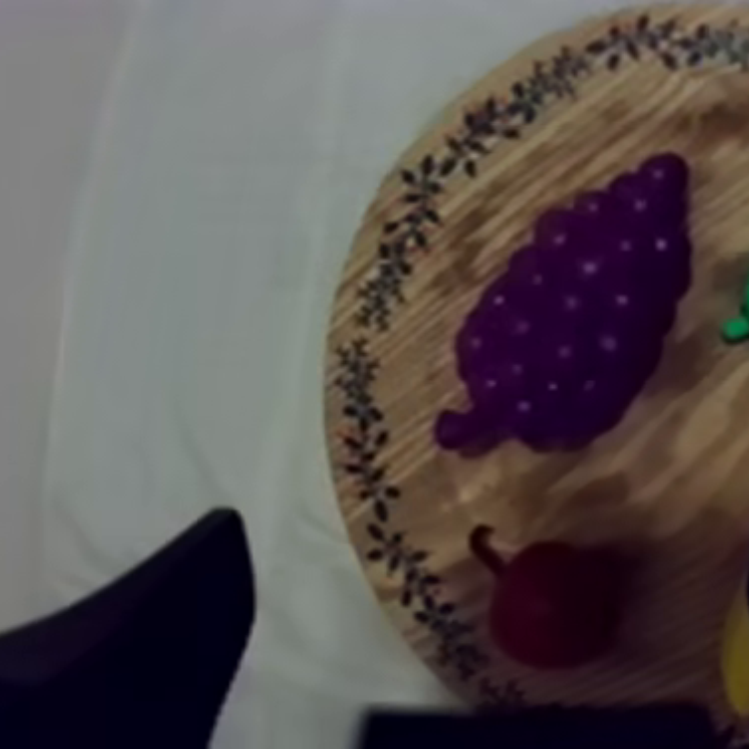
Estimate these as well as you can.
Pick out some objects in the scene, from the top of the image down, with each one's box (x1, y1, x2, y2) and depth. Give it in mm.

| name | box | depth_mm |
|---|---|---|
| purple grape bunch | [434, 153, 691, 454] | 269 |
| red cherry | [470, 526, 625, 669] | 272 |

